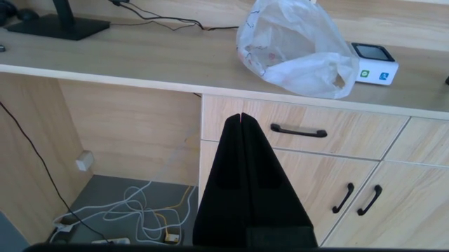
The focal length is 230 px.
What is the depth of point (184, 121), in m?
1.19
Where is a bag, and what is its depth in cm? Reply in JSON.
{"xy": [295, 45], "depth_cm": 66.7}
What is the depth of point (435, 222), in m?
0.71
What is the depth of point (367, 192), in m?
0.66
